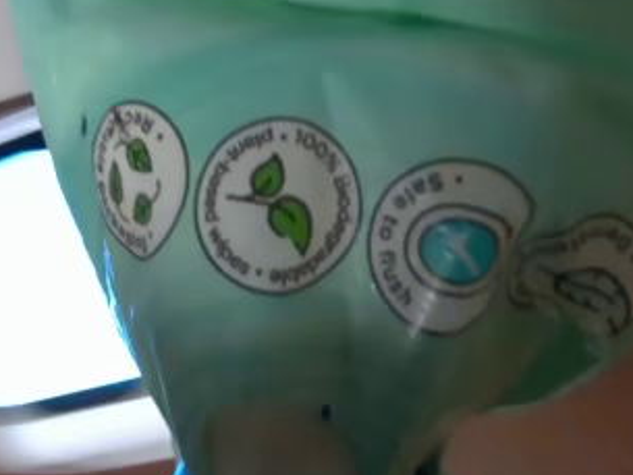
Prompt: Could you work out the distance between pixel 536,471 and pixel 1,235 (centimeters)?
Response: Approximately 24.4 centimeters.

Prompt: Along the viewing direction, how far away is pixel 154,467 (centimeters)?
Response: Approximately 25.9 centimeters.

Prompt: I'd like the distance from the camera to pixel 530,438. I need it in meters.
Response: Approximately 0.221 meters.

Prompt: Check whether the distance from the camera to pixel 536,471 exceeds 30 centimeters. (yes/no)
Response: No.

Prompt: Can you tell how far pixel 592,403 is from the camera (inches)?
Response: Approximately 8.6 inches.

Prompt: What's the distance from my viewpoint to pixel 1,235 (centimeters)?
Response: Approximately 30.2 centimeters.

